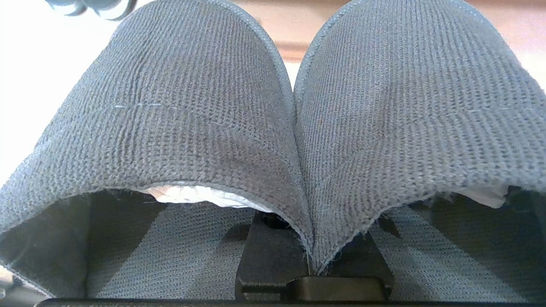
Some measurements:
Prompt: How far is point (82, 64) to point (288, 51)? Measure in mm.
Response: 453 mm.

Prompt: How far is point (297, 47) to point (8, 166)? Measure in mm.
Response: 667 mm.

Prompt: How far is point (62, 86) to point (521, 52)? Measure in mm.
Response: 912 mm.

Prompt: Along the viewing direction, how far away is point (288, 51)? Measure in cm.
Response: 46.9 cm.

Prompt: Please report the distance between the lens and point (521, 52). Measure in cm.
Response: 49.2 cm.

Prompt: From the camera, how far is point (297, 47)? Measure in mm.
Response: 464 mm.

